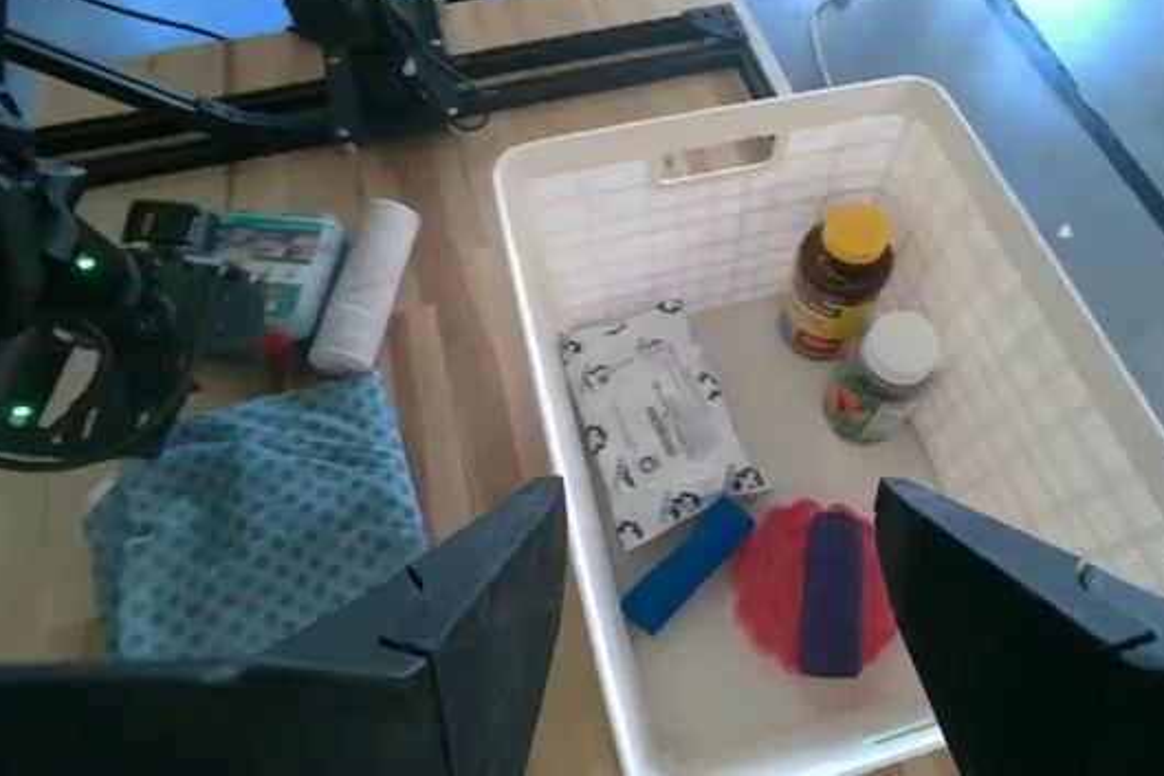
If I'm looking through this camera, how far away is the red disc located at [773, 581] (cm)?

50.6

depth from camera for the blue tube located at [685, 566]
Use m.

0.514

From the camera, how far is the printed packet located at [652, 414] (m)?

0.539

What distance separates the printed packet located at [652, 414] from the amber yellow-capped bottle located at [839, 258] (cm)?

18.1

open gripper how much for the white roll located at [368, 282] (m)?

0.048

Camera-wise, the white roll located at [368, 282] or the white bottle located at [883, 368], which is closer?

white bottle

